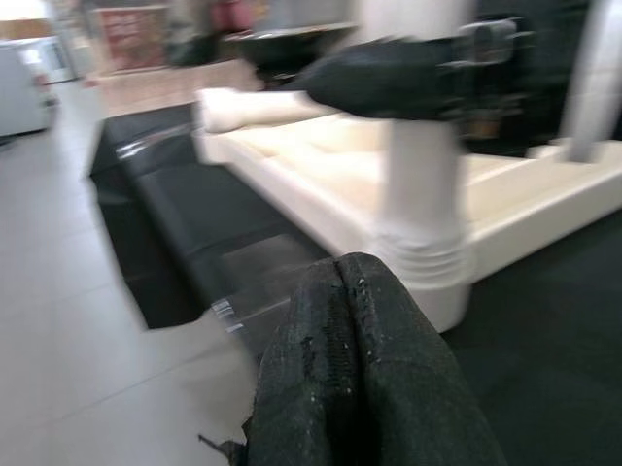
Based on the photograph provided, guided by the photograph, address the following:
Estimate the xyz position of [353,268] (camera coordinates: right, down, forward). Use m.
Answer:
(0.008, 0.007, 0.083)

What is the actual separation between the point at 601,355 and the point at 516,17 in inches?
5.68

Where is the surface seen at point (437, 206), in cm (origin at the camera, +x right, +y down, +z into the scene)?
(5.2, -1.2, 17.0)

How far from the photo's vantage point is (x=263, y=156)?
326 millimetres

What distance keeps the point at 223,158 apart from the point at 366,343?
33.3 cm

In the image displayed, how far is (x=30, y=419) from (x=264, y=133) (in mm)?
902

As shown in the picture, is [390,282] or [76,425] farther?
[76,425]

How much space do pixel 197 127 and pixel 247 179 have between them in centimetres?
15.4

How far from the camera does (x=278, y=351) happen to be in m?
0.07

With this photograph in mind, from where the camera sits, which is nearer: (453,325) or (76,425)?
(453,325)

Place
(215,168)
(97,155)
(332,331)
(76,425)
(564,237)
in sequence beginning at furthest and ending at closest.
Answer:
(76,425) > (97,155) > (215,168) > (564,237) > (332,331)

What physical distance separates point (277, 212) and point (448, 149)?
0.16 m

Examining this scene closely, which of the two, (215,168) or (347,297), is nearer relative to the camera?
(347,297)

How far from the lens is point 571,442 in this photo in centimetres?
14.3

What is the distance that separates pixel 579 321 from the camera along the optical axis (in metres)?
0.19

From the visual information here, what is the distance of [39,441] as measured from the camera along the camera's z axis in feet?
2.71

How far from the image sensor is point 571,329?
18.6cm

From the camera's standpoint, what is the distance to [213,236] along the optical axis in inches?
10.69

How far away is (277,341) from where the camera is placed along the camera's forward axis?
0.225ft

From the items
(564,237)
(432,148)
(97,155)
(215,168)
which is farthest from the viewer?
(97,155)

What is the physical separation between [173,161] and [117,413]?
72.1 cm

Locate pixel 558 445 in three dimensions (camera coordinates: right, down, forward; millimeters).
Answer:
(87, 75, 142)

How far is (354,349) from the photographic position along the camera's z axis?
66mm
